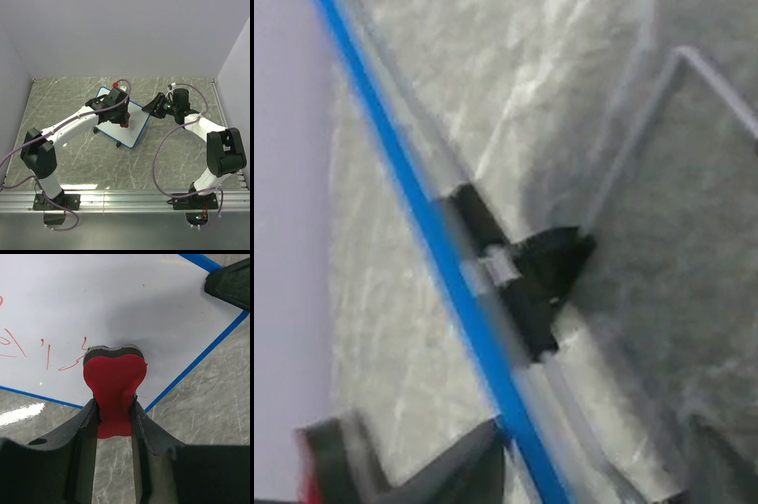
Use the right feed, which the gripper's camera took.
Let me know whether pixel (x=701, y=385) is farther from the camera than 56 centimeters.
no
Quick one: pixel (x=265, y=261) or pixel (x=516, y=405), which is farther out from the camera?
pixel (x=265, y=261)
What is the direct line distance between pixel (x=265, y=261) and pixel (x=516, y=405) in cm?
68.4 centimeters
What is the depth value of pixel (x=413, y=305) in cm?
60.2 centimeters
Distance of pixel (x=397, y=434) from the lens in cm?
64.5 centimeters
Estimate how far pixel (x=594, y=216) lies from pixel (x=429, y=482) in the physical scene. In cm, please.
29.0 centimeters
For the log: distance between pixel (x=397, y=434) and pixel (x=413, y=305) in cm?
11.5 centimeters
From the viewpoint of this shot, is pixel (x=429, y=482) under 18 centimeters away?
yes
